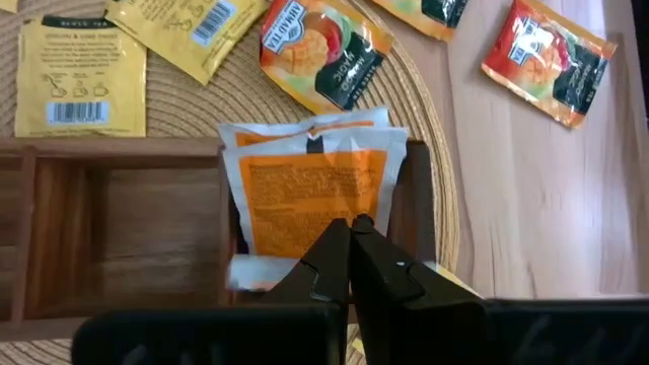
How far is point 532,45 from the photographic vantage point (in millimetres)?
210

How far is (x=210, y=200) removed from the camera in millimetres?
177

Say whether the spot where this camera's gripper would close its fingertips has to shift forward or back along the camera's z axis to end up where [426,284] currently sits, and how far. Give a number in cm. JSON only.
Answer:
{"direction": "back", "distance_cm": 4.6}

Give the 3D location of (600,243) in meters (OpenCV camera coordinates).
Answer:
(0.173, 0.040, 0.203)

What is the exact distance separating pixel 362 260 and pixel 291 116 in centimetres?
12.7

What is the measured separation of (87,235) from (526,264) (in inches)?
9.69

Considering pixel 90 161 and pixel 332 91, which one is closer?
pixel 90 161

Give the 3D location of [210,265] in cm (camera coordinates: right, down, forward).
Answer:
(-5.9, 4.5, 17.5)

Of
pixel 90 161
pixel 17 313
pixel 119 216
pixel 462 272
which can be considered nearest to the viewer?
pixel 17 313

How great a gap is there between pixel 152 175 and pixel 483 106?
19.8 cm

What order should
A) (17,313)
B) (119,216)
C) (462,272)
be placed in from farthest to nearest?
1. (462,272)
2. (119,216)
3. (17,313)

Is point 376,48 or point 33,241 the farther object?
point 376,48

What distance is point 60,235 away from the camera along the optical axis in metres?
0.148

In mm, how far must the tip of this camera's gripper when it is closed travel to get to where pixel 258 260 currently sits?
37

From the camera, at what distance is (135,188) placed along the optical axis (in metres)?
0.174

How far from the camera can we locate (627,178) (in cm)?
20.9

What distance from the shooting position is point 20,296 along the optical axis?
0.128 meters

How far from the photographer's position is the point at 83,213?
0.164 meters

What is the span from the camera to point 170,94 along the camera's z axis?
7.38 inches

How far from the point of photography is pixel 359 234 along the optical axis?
91mm

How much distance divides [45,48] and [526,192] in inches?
11.43

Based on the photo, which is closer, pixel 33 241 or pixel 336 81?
pixel 33 241

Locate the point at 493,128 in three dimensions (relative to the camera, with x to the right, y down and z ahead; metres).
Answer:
(0.107, -0.032, 0.205)

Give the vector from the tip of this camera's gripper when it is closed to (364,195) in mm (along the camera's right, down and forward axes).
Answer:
(4, -13, 3)

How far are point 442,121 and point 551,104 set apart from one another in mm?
73

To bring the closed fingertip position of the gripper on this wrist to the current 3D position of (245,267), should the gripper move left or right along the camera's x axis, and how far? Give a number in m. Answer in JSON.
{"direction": "left", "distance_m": 0.038}

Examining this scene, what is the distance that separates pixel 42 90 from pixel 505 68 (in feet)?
0.881
